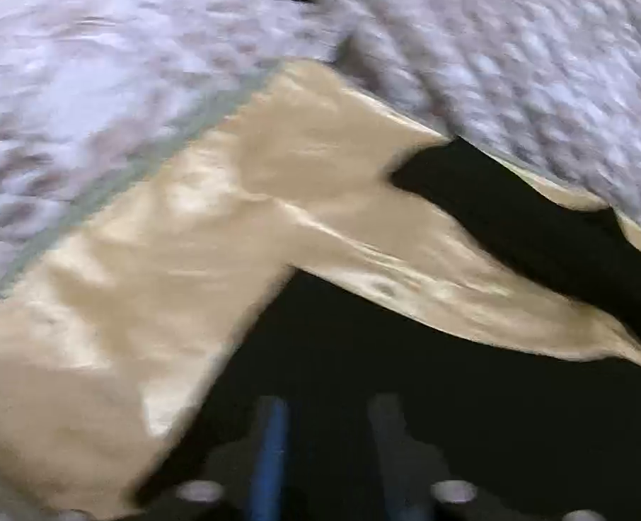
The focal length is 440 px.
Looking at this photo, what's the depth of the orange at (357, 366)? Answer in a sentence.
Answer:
I don't see an orange.
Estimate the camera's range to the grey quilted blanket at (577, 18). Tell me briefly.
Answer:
Somewhere near 0.39 m.
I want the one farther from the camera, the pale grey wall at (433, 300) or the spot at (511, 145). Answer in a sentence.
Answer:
I can't spot any pale grey wall.
